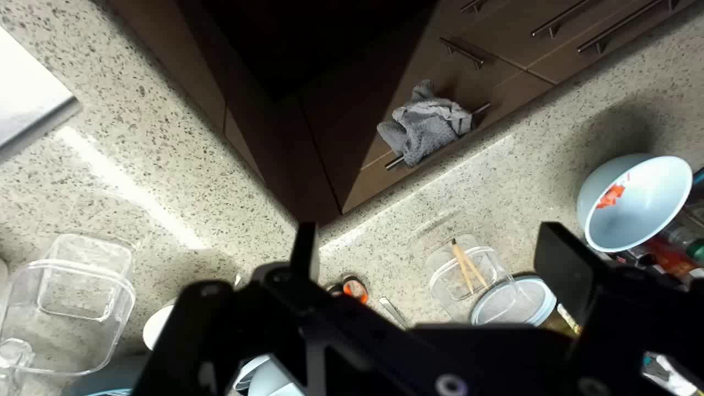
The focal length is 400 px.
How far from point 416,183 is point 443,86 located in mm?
314

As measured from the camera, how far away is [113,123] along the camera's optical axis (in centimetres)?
45.8

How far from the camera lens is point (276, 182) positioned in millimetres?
750

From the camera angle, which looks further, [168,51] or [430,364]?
[168,51]

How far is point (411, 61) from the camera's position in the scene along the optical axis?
3.301 feet

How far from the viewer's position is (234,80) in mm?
923

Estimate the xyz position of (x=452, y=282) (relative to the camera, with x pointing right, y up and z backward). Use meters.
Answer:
(0.177, -0.151, -0.724)

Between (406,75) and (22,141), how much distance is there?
748 millimetres

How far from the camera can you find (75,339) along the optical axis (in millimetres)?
585

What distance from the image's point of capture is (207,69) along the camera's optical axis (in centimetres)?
73.8

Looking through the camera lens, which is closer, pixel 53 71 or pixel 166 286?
pixel 53 71

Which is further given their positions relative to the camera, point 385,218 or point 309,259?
point 385,218

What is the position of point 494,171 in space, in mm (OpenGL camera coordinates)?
(215, 42, -622)

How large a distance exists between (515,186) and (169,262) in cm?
53.4

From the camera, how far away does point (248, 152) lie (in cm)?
69.0

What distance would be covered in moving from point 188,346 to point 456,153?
0.572 meters

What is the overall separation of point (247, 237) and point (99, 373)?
0.330 metres

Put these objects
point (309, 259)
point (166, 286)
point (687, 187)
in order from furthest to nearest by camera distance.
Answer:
1. point (687, 187)
2. point (166, 286)
3. point (309, 259)

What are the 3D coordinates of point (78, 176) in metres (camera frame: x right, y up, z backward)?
(-0.327, 0.026, -0.477)

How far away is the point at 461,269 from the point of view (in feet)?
2.329

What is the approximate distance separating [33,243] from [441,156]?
1.843ft

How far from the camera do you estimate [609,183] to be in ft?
2.022

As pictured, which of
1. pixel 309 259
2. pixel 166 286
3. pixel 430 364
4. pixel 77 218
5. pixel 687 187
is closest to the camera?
pixel 430 364
